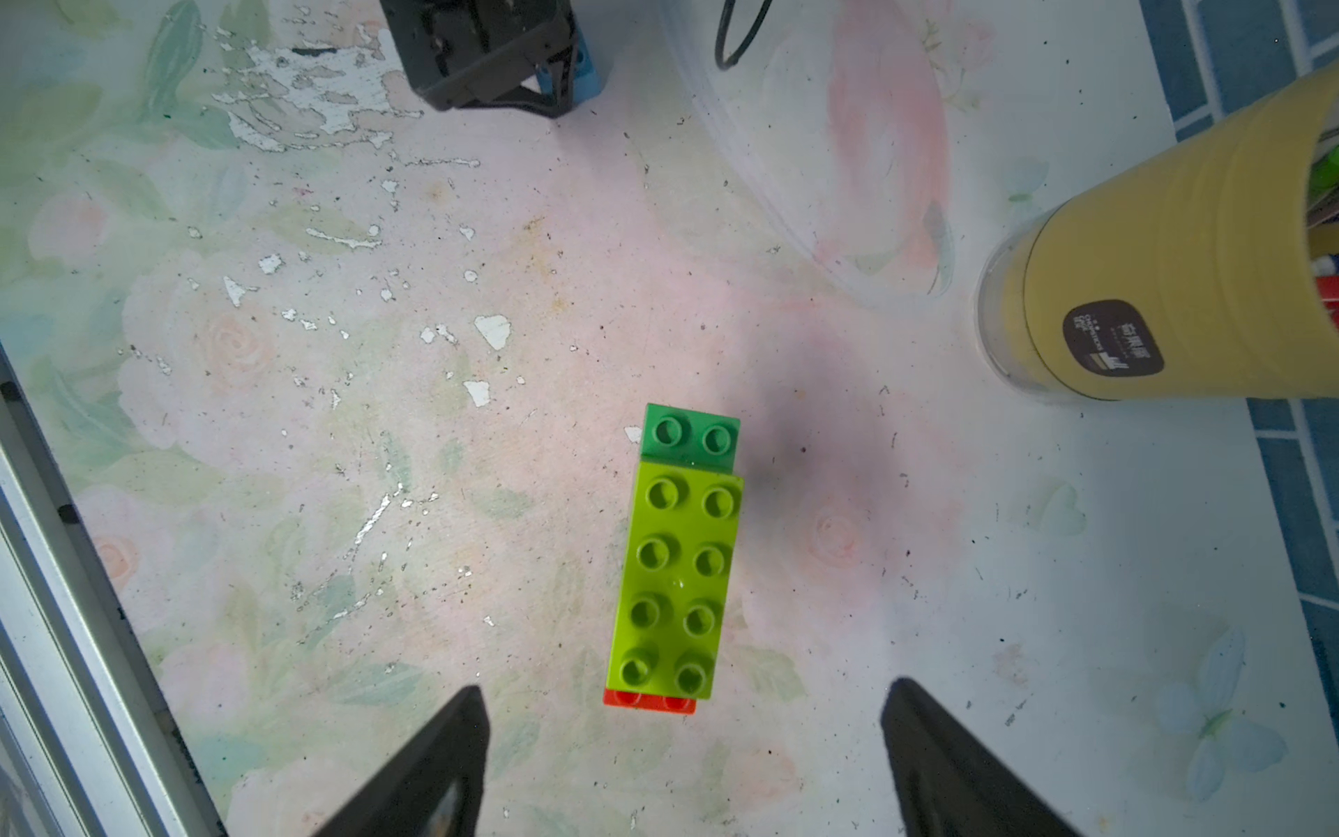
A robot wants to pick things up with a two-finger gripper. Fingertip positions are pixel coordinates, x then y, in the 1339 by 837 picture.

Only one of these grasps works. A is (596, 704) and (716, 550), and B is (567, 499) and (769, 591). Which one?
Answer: B

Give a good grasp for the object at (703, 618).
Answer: [[595, 537], [743, 559]]

